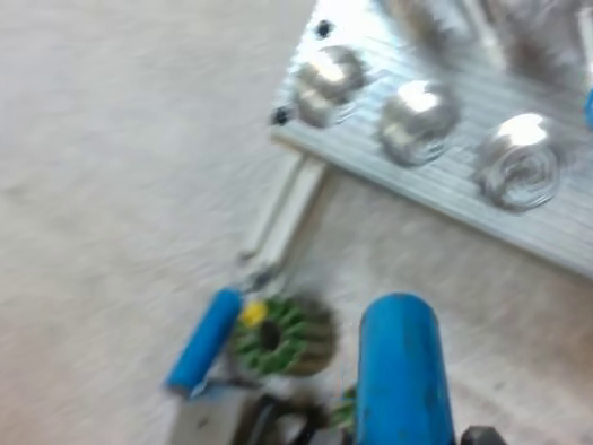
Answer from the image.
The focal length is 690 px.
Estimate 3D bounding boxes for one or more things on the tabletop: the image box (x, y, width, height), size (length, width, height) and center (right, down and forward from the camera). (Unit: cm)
- green gear: [230, 297, 104, 79]; [4.3, 3.8, 3.9]; [-0.5, 6.0, 35.6] cm

